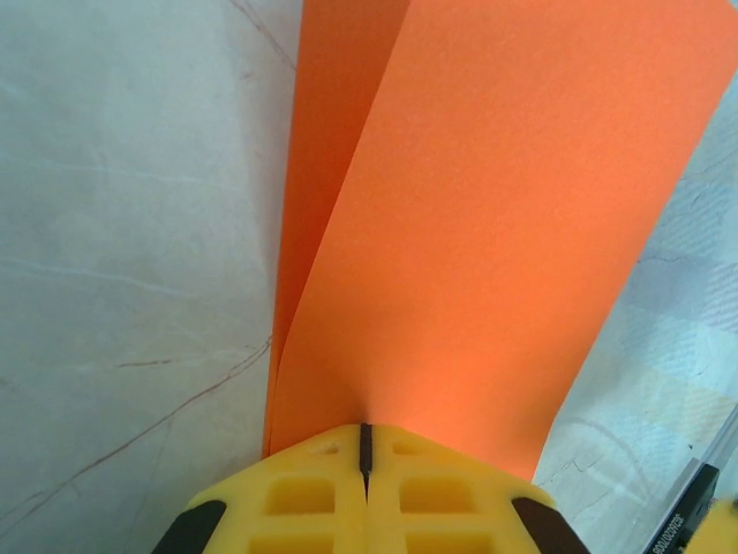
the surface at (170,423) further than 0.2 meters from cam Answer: No
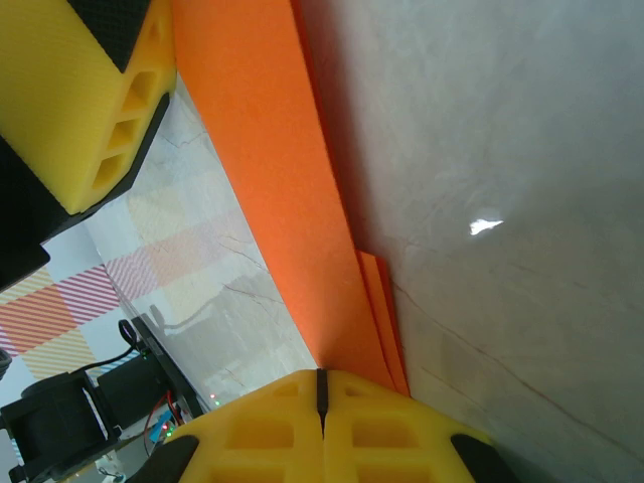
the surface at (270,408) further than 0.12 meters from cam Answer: No
